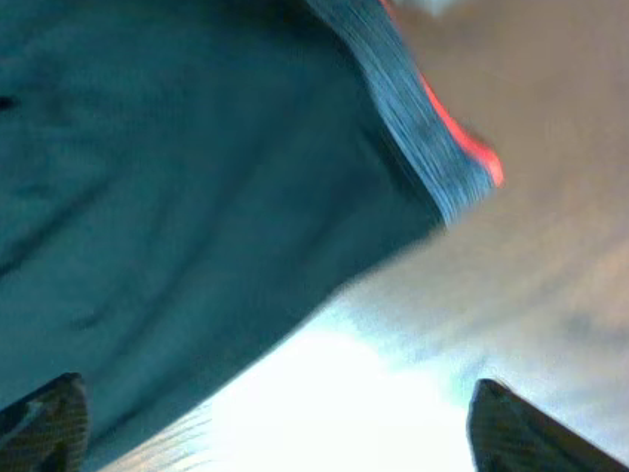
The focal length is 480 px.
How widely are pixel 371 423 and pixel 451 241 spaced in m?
0.120

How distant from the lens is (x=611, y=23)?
263 mm

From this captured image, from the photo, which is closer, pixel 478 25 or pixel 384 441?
pixel 478 25

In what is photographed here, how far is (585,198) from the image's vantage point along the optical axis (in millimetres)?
275

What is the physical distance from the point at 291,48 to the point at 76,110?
0.440 feet

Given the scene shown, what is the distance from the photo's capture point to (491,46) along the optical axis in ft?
0.877

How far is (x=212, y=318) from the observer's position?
0.950ft

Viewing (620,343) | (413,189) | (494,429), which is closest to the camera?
(494,429)

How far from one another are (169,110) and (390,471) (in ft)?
0.837

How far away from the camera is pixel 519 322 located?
28.4 centimetres

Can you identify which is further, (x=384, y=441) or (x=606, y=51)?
(x=384, y=441)

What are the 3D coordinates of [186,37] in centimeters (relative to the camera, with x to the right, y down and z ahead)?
(-7.3, -11.2, 26.7)

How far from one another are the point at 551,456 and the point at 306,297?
0.219 meters

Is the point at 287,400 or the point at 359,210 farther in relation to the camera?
the point at 287,400

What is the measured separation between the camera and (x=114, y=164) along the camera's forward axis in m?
0.281

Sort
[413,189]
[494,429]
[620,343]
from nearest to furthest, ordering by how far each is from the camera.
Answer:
[494,429]
[413,189]
[620,343]

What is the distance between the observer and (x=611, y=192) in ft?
0.898

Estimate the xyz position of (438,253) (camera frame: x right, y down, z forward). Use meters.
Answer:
(0.070, 0.010, 0.282)

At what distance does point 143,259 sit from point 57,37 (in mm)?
141

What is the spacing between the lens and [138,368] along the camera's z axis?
295 mm

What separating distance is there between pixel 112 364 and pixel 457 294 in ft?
0.710

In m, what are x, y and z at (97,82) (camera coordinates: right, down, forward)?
(-0.129, -0.091, 0.276)

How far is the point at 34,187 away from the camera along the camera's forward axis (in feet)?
0.935
